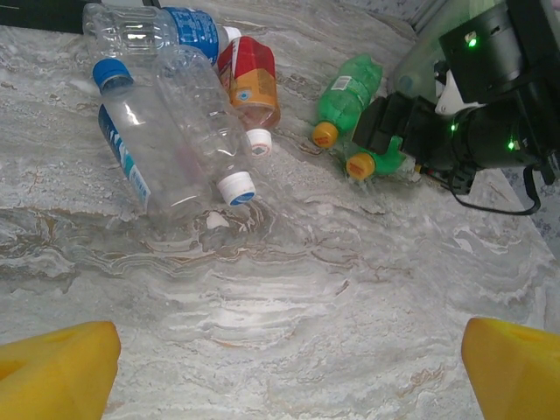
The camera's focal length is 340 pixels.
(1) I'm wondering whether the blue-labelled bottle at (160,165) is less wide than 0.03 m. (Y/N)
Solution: N
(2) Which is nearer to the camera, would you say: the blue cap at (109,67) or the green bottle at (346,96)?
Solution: That's the blue cap.
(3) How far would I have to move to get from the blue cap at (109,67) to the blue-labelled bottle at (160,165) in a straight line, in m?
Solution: My estimate is 0.113 m.
